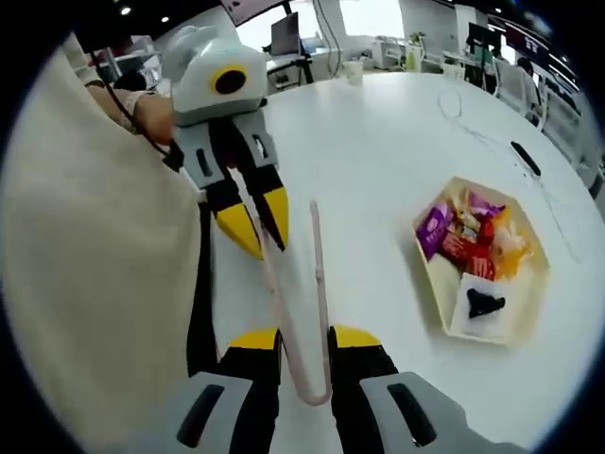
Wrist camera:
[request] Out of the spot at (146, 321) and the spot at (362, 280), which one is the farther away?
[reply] the spot at (362, 280)
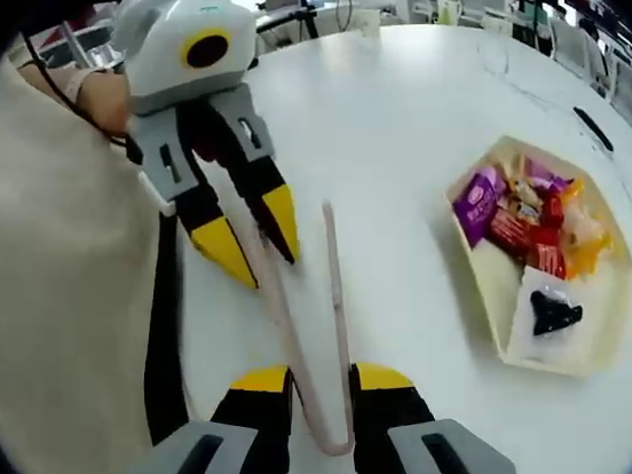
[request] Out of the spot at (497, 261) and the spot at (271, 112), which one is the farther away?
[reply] the spot at (271, 112)
